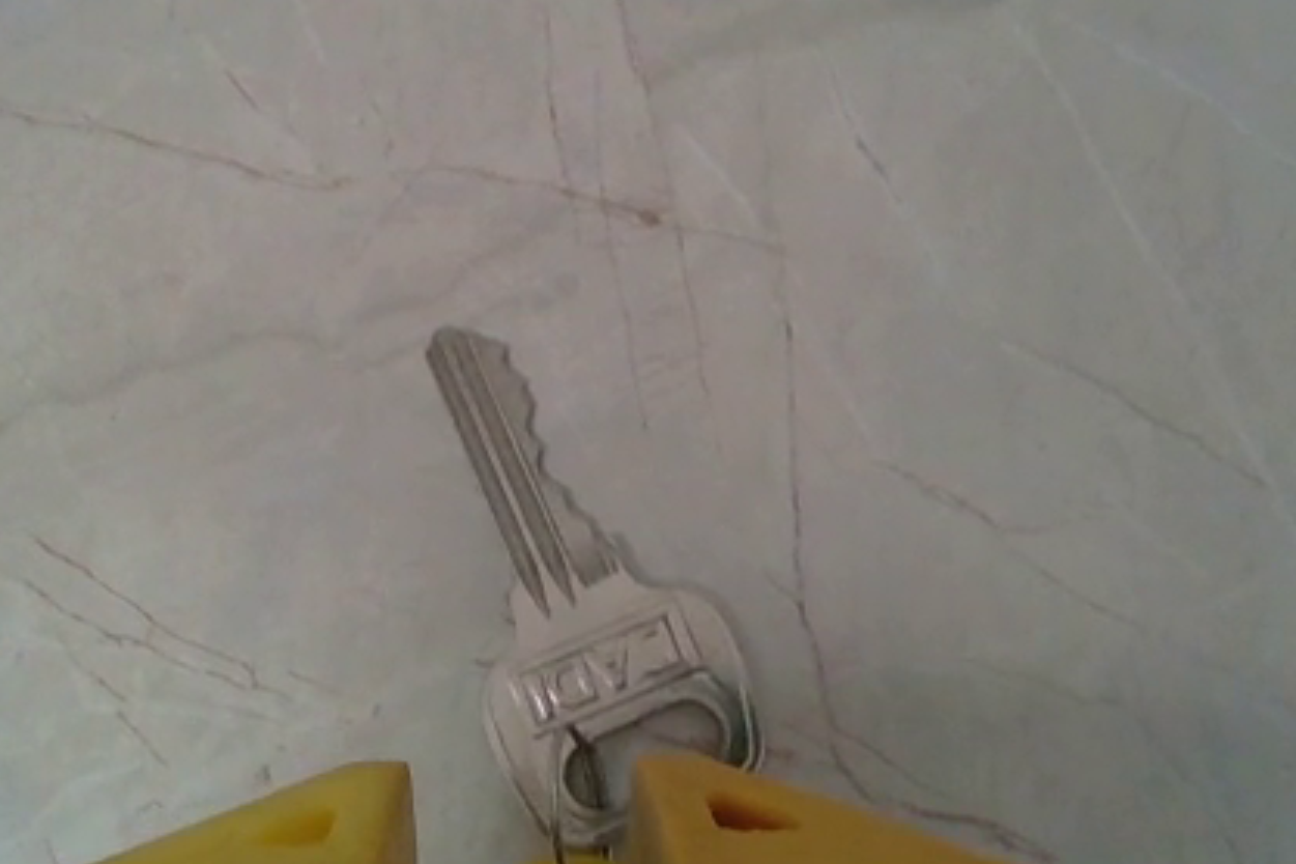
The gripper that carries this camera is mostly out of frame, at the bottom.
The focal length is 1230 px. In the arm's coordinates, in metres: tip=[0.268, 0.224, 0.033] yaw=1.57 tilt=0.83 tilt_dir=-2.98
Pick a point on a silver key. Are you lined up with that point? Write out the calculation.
Silver key: pixel (567, 620)
Where the gripper would land if it went straight down: (559, 827)
Error right in the picture ≈ 0.001 m
Error up in the picture ≈ 0.019 m
Picture right, in the arm's axes = (cos(yaw), sin(yaw)) = (cos(1.57), sin(1.57)) = (0.001, 1.000)
Picture up, in the arm's axes = (-sin(yaw), cos(yaw)) = (-1.000, 0.001)
Move = error right · picture right + error up · picture up = 0.001 · (0.001, 1.000) + 0.019 · (-1.000, 0.001) = (-0.019, 0.001) m
Goal = tip + move = (0.268, 0.224) + (-0.019, 0.001) = (0.249, 0.225) m
Distance to move = √((-0.019)² + 0.001²) = 0.019 m
Lined up (within 0.02 m)? 0.019 < 0.02, so yes
